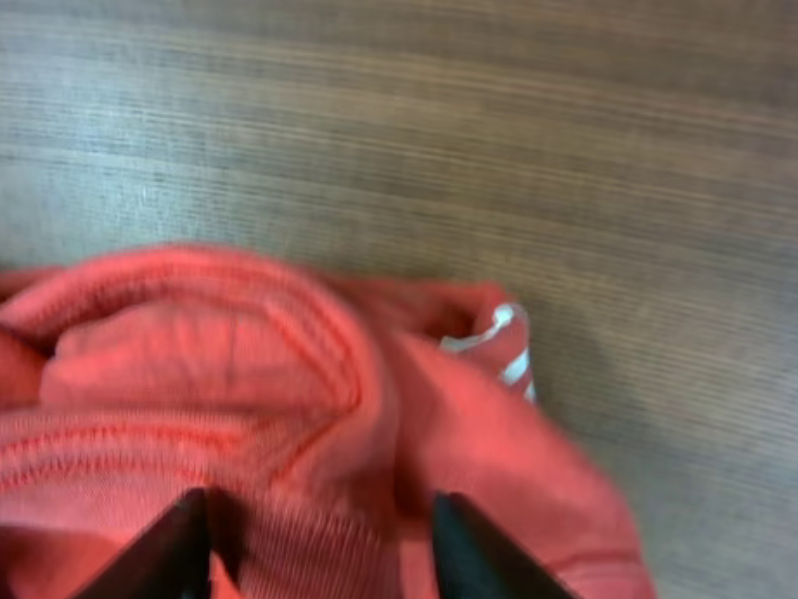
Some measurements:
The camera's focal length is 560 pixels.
Please say distance from gripper finger tip until the red garment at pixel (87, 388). (Unit: millimetres) Use a full sentence.
Measured at the fingertips, my distance to the red garment is 61 mm.
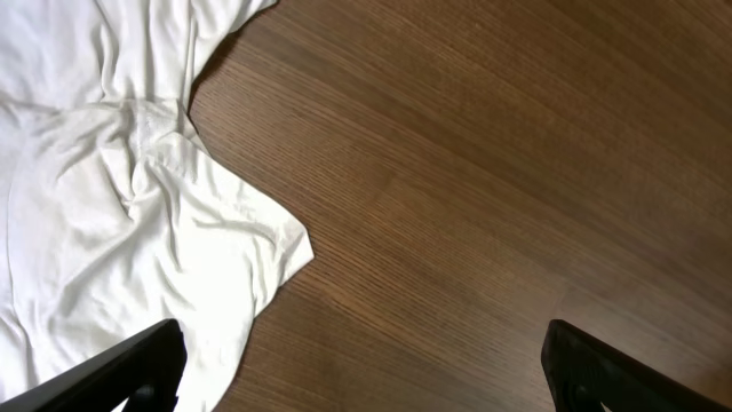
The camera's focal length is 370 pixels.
Please say distance from gripper finger tip until the large white shirt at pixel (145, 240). (Unit: millimetres) Use a full sentence.
Measured at the fingertips, my distance to the large white shirt is 179 mm.
